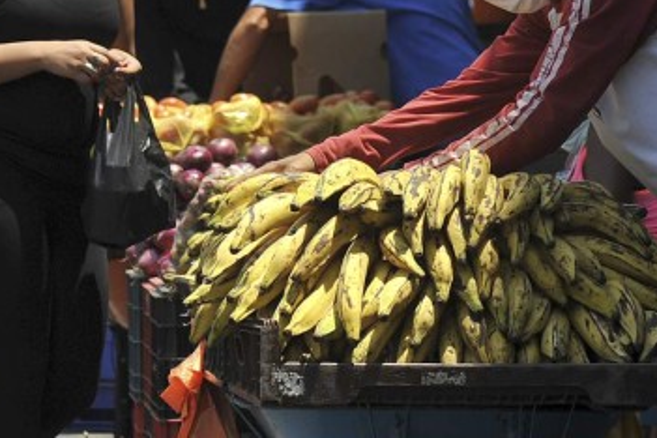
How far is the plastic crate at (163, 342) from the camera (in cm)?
1031.4
